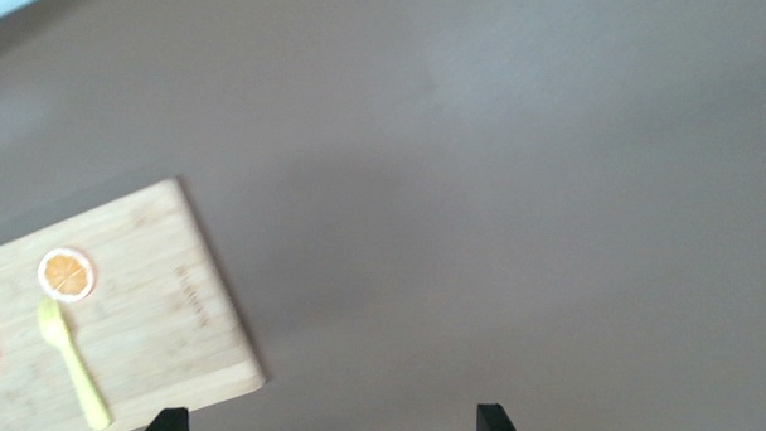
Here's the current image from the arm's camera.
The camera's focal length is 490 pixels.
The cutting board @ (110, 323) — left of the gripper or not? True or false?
true
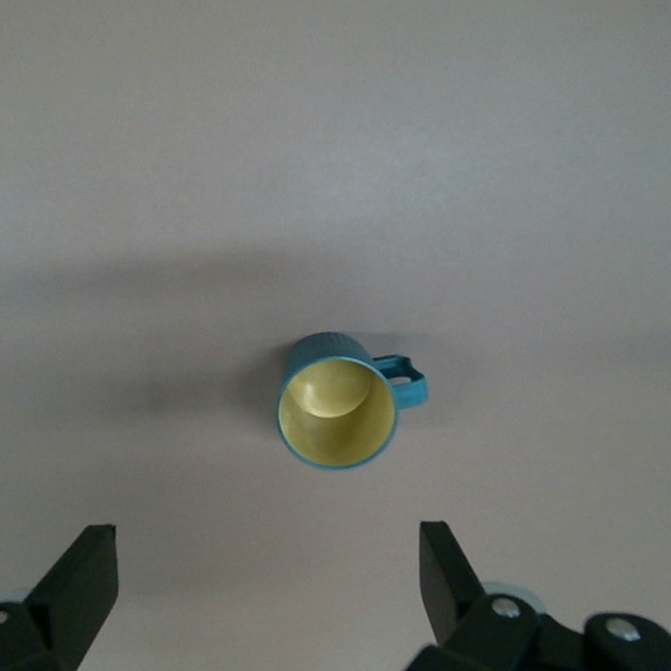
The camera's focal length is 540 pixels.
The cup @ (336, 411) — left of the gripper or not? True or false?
false
